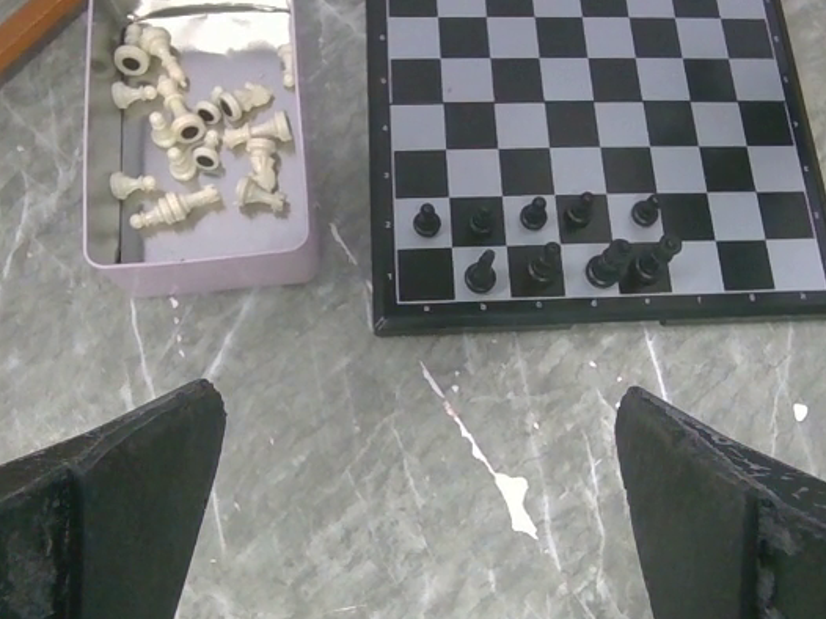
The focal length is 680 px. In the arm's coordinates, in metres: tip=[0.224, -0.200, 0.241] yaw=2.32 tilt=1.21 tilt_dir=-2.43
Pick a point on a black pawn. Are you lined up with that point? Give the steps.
Black pawn: at (424, 220)
Spot straight below the gripper: (400, 481)
Gap right in the picture ≈ 0.010 m
Gap up in the picture ≈ 0.140 m
Picture right, in the arm's axes = (cos(yaw), sin(yaw)) = (cos(2.32), sin(2.32)) = (-0.681, 0.732)
Picture up, in the arm's axes = (-sin(yaw), cos(yaw)) = (-0.732, -0.681)
Move = gap right · picture right + gap up · picture up = 0.010 · (-0.681, 0.732) + 0.140 · (-0.732, -0.681) = (-0.109, -0.088) m
Target = tip + move = (0.224, -0.200) + (-0.109, -0.088) = (0.115, -0.288) m
Length of the move = √((-0.109)² + (-0.088)²) = 0.140 m
Lined up (within 0.02 m)? 0.140 ≥ 0.02, so no
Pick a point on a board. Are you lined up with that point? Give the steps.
Board: at (581, 71)
Spot straight below the gripper: (400, 481)
Gap right in the picture ≈ 0.108 m
Gap up in the picture ≈ 0.252 m
Picture right, in the arm's axes = (cos(yaw), sin(yaw)) = (cos(2.32), sin(2.32)) = (-0.681, 0.732)
Picture up, in the arm's axes = (-sin(yaw), cos(yaw)) = (-0.732, -0.681)
Move = gap right · picture right + gap up · picture up = 0.108 · (-0.681, 0.732) + 0.252 · (-0.732, -0.681) = (-0.258, -0.093) m
Target = tip + move = (0.224, -0.200) + (-0.258, -0.093) = (-0.034, -0.293) m
Length of the move = √((-0.258)² + (-0.093)²) = 0.274 m
Lined up (within 0.02 m)? 0.274 ≥ 0.02, so no
